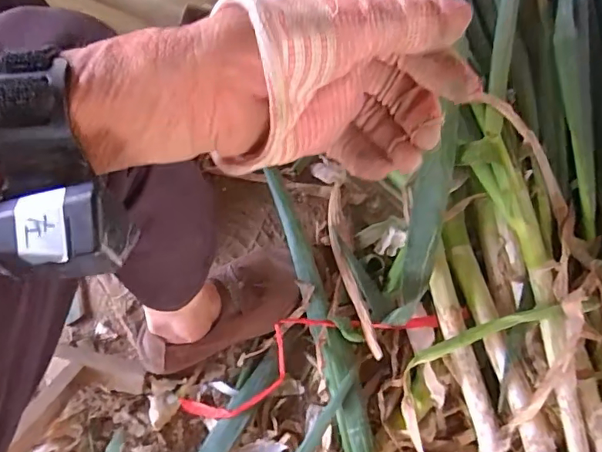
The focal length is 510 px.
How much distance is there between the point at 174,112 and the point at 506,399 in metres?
0.527

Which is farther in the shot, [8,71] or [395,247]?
[395,247]

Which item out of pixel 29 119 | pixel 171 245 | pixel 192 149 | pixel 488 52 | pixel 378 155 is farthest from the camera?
pixel 488 52

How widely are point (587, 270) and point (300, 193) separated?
36.1 centimetres

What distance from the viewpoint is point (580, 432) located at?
546 millimetres

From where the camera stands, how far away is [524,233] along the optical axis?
22.89 inches

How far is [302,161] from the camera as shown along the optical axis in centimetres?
69.6

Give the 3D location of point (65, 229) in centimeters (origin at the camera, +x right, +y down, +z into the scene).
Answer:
(-9.0, 0.1, 19.4)

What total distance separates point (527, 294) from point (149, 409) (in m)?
0.469

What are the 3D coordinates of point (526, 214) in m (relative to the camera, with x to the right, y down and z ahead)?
(0.261, -0.013, 0.586)

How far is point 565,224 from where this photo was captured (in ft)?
1.919

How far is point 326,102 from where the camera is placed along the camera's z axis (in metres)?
0.242

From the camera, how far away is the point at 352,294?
0.639m

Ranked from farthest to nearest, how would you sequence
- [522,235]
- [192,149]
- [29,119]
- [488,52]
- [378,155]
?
1. [488,52]
2. [522,235]
3. [378,155]
4. [192,149]
5. [29,119]

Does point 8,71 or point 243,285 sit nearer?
point 8,71

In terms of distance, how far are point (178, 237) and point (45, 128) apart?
0.178 m

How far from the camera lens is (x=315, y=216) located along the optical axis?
0.683m

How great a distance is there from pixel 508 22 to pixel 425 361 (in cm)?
43.5

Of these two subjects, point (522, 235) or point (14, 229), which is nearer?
point (14, 229)

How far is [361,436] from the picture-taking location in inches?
22.78

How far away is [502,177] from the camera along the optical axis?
582mm

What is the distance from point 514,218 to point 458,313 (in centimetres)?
12.8

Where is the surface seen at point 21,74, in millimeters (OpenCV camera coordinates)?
(-109, -59, 197)
